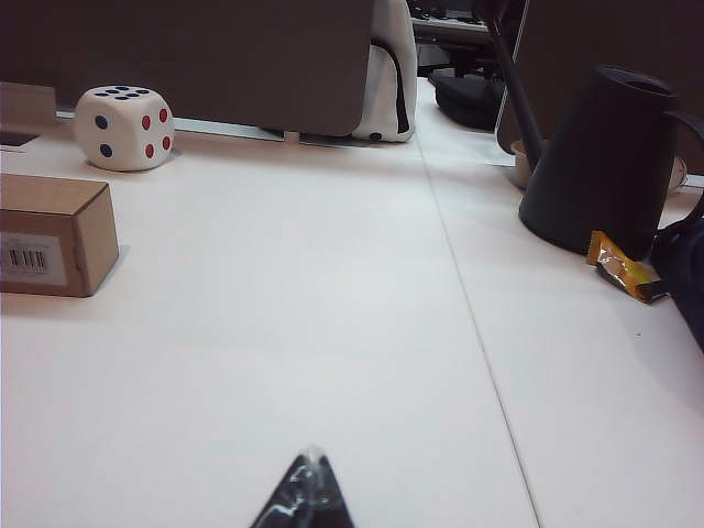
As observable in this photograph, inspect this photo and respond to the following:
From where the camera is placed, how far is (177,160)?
64.9 centimetres

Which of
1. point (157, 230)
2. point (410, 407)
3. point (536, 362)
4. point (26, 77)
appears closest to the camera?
point (410, 407)

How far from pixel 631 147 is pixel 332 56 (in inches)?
15.69

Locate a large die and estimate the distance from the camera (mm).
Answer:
[123, 127], 560 mm

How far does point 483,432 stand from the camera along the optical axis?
0.994 ft

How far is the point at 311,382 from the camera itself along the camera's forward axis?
324 mm

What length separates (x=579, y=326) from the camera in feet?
1.36

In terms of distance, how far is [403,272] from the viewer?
1.511ft

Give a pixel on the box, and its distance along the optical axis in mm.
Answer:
(55, 237), 351 mm

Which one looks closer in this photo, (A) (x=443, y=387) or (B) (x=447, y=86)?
(A) (x=443, y=387)

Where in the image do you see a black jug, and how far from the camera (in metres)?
[600, 165], 0.500 metres

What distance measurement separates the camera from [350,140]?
0.81m

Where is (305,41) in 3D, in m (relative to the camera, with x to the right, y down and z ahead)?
(-0.071, -0.298, 0.676)

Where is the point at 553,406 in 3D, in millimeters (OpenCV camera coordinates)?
(128, 94, 330)

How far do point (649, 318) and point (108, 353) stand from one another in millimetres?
431

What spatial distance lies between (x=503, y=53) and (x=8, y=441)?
0.65m

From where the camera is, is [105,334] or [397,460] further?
[105,334]

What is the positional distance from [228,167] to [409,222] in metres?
0.25

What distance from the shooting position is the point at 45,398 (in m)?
0.29

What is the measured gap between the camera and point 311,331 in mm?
369
